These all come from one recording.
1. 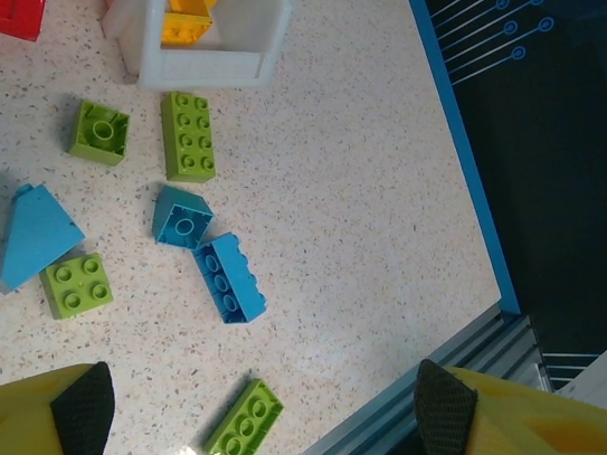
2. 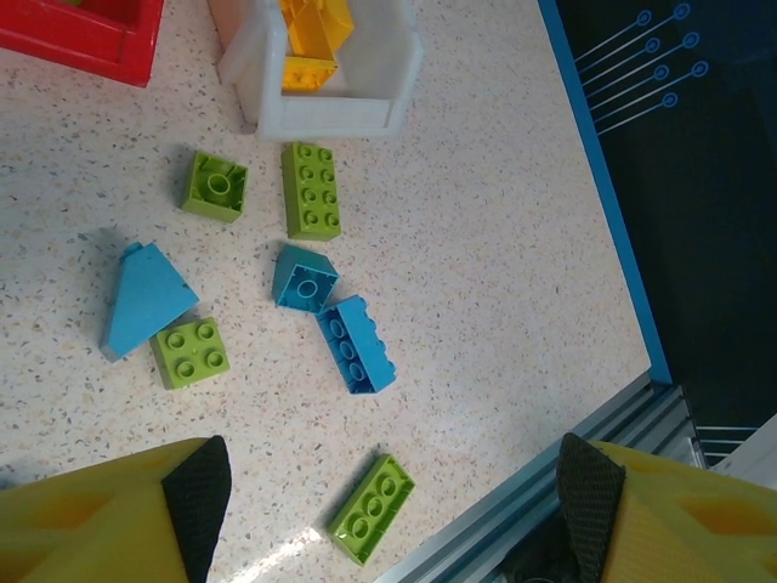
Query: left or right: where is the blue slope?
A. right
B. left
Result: B
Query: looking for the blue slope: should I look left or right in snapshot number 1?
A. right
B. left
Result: B
